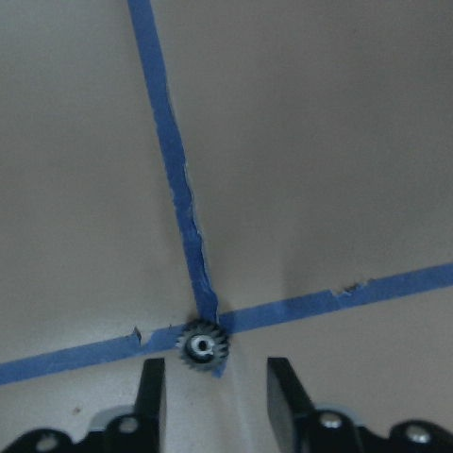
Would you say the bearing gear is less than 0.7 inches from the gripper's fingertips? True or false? False.
